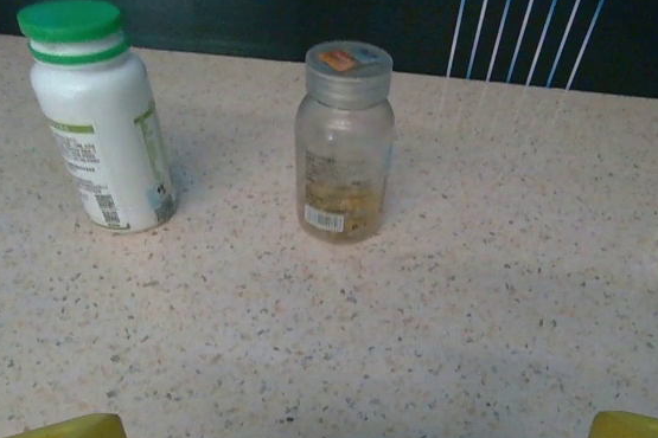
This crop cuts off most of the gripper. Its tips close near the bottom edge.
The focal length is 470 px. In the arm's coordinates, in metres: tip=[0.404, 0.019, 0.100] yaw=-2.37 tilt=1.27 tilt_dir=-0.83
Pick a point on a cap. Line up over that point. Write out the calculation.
Cap: at (349, 73)
Spot straight below the gripper: below the picture
Gap right in the picture: about -0.002 m
Gap up in the picture: about 0.158 m
Picture right, in the arm's axes = (cos(yaw), sin(yaw)) = (cos(-2.37), sin(-2.37)) = (-0.717, -0.697)
Picture up, in the arm's axes = (-sin(yaw), cos(yaw)) = (0.697, -0.717)
Move = gap right * picture right + gap up * picture up = -0.002 * (-0.717, -0.697) + 0.158 * (0.697, -0.717) = (0.112, -0.112) m
New position = tip + move = (0.404, 0.019) + (0.112, -0.112) = (0.516, -0.093) m
Length of the move = sqrt(0.112^2 + (-0.112)^2) = 0.158 m
Lined up before the move (within 0.02 m)? 0.158 >= 0.02, so no
